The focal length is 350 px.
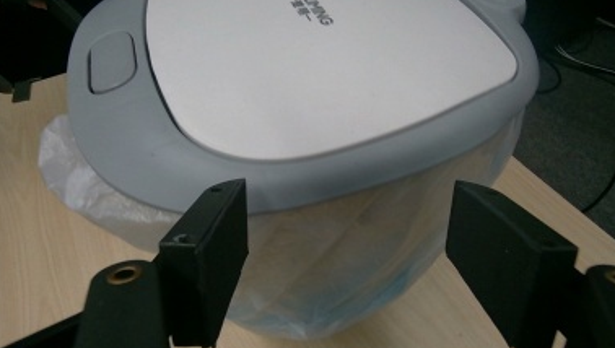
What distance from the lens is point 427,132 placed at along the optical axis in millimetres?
131

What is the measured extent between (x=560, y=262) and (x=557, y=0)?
1.836m

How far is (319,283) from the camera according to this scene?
18.6cm

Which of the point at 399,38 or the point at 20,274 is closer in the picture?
the point at 399,38

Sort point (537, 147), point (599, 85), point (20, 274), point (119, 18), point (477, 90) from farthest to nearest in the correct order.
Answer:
point (599, 85), point (537, 147), point (20, 274), point (119, 18), point (477, 90)

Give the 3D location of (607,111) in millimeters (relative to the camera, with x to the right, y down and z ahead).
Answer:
(1258, -262, 1450)

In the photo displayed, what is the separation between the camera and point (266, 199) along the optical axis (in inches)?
4.79

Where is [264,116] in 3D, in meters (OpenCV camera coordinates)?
(-0.017, -0.022, 0.138)

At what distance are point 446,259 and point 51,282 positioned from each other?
0.396m

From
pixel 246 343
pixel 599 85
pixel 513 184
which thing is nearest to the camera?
pixel 246 343

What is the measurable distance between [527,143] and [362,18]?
1.451 metres

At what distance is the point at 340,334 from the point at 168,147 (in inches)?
10.08

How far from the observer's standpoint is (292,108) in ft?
0.458

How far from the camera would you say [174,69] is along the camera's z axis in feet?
0.502

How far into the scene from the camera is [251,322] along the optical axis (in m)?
0.225

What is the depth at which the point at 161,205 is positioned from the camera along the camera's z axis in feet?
0.405

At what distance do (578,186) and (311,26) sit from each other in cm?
144.9

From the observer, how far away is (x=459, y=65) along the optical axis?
0.150 metres

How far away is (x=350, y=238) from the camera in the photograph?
15.8 centimetres

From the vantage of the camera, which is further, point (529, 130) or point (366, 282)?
point (529, 130)

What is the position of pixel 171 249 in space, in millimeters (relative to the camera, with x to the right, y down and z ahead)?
(-26, 15, 68)
